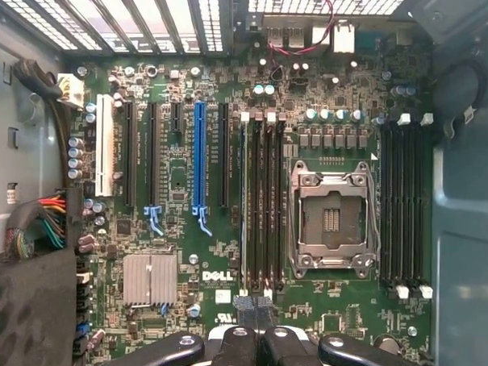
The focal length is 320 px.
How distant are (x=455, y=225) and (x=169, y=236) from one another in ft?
0.79

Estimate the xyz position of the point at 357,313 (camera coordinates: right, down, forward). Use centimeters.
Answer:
(10.2, 11.7, 28.5)

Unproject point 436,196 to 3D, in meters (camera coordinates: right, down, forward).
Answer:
(0.173, 0.012, 0.286)

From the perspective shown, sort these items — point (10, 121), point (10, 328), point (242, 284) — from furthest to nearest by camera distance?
point (242, 284) → point (10, 121) → point (10, 328)

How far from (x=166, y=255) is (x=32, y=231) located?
0.10 meters

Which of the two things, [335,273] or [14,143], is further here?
[335,273]

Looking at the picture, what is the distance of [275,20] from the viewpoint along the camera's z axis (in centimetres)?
25.7

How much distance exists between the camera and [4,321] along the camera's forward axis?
0.18 m

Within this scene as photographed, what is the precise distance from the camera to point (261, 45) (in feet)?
0.93

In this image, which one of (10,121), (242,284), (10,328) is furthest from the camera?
(242,284)

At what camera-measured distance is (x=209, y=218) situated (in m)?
0.28

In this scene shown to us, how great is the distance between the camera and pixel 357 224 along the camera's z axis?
284 mm

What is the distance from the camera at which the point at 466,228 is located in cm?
24.8

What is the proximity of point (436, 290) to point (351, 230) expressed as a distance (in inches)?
3.57

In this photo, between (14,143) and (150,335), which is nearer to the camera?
(14,143)

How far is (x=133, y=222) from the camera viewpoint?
11.03 inches

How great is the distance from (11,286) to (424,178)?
32.3cm

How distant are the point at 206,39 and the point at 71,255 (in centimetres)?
20.2

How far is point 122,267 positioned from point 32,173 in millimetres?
107

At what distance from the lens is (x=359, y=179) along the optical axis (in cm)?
28.2

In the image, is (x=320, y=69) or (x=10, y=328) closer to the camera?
(x=10, y=328)

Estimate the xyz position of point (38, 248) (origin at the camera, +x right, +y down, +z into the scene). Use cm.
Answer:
(-16.1, 5.1, 24.3)

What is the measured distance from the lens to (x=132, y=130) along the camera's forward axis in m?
0.27
